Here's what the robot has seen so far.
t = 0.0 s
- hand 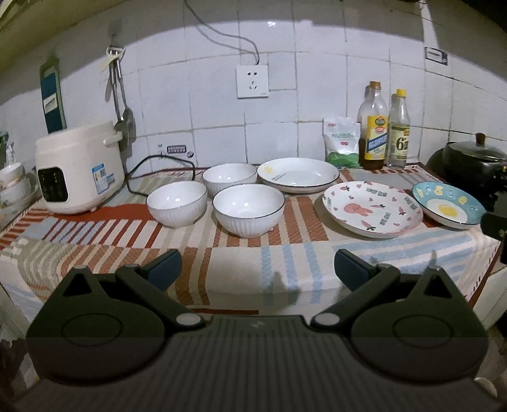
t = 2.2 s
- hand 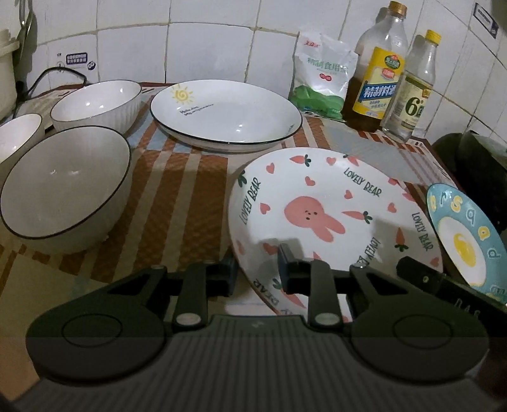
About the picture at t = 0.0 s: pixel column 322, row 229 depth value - 39.5 centimeters
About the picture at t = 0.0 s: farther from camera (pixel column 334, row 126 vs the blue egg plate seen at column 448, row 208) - pixel column 334, row 126
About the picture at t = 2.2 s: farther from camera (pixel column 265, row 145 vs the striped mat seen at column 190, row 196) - pixel column 265, row 145
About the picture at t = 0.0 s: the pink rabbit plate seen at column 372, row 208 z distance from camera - 42.8 centimeters
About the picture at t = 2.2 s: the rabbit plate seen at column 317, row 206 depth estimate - 21.9 centimeters
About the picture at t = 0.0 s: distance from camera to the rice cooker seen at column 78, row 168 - 42.4 centimeters
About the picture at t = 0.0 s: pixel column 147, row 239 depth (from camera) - 39.1 centimeters
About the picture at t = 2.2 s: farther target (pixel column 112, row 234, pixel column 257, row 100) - pixel column 257, row 100
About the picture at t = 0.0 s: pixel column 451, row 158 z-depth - 53.6 centimeters
